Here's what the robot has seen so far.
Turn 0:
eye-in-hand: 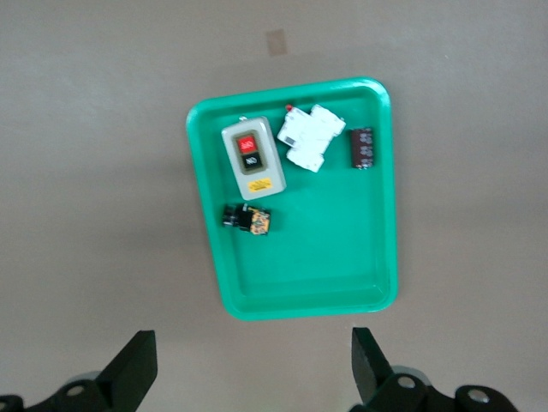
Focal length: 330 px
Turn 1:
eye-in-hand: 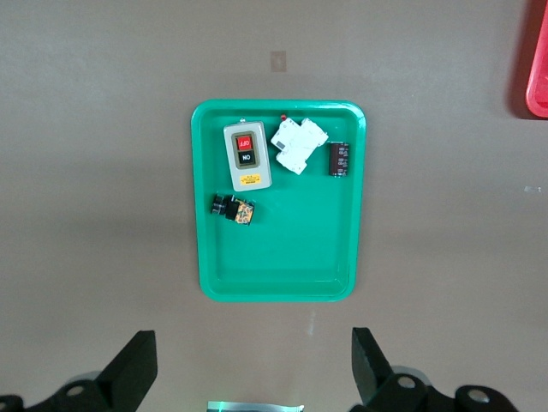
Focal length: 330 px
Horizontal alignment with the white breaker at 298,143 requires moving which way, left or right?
right

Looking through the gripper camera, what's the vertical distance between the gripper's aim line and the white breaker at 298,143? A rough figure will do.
13 cm up

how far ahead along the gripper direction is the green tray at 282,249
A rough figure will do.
41 cm

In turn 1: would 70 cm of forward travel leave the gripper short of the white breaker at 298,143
no

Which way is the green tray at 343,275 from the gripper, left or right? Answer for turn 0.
right

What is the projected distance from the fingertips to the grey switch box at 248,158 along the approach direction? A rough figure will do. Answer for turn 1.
33 cm

